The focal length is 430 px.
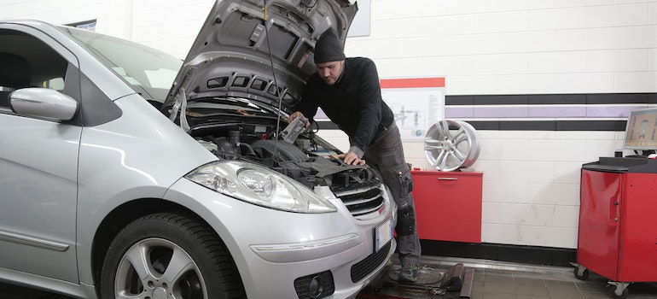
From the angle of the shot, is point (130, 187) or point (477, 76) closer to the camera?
point (130, 187)

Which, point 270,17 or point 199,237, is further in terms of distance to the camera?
point 270,17

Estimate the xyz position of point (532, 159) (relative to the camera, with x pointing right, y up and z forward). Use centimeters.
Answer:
(154, -7, 326)

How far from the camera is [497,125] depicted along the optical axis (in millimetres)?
3334

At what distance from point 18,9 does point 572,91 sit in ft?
20.3

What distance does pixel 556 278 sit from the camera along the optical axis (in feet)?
9.76

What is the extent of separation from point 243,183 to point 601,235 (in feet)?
7.98

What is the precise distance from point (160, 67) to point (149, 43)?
7.64 ft

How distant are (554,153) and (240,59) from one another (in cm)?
245

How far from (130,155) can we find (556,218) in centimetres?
298

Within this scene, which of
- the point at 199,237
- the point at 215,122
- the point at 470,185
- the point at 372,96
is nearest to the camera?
the point at 199,237

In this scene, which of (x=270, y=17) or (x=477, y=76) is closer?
(x=270, y=17)

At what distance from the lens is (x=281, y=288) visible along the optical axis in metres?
1.33

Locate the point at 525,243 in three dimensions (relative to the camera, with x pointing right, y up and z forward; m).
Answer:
(1.49, -0.71, 3.27)

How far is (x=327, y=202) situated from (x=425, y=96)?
222cm

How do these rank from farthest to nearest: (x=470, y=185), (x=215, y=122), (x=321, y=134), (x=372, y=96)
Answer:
(x=321, y=134) → (x=470, y=185) → (x=372, y=96) → (x=215, y=122)

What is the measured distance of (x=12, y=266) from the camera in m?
1.67

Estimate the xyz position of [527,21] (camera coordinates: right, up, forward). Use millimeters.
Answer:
(1500, 960, 3258)

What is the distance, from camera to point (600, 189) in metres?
2.77

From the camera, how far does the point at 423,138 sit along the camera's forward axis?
355 cm

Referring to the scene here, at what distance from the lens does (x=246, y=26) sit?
1883 mm

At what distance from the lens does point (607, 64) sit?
3105mm

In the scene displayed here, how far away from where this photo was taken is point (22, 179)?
1619 millimetres
